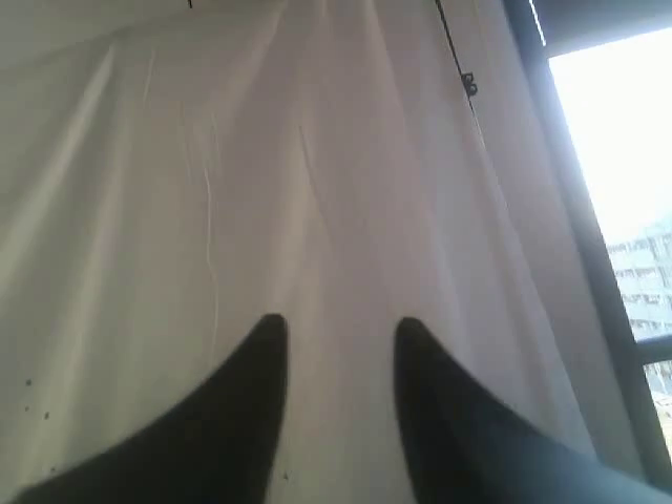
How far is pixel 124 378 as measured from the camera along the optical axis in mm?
810

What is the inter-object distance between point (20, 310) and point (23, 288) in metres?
0.04

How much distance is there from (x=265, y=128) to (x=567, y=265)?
574 millimetres

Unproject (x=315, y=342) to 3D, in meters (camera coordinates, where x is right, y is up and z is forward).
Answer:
(-0.037, -0.158, 0.786)

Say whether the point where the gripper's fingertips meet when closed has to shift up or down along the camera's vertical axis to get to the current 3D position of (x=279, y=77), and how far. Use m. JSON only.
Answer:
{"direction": "up", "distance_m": 0.311}

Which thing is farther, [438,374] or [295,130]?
[295,130]

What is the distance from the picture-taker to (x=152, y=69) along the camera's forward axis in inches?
36.08

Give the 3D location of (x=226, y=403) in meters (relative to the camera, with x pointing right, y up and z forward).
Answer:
(-0.017, -0.025, 0.080)

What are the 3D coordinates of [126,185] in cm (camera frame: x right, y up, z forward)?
(-36.1, 9.1, 87.8)

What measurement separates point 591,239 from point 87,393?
895mm

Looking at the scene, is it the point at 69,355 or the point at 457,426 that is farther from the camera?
the point at 69,355

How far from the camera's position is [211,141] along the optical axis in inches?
34.29

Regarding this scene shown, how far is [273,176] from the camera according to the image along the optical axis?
857mm

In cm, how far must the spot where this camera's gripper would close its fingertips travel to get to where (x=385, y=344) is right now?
66.6

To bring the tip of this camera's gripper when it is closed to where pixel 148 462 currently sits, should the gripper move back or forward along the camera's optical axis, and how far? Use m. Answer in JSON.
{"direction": "back", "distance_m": 0.056}

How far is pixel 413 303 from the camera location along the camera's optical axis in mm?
775

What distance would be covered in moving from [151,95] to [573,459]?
959 millimetres

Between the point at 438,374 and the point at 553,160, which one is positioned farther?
the point at 553,160

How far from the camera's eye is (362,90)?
0.86 metres

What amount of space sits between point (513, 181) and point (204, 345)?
592 millimetres

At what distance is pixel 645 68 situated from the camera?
1.03 metres

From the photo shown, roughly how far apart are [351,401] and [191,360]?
10.15 inches

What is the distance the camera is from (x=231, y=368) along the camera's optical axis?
0.09m

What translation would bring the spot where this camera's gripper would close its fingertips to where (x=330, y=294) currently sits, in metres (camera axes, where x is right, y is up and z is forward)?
(-0.017, -0.053, 0.678)

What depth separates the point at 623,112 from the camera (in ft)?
3.39
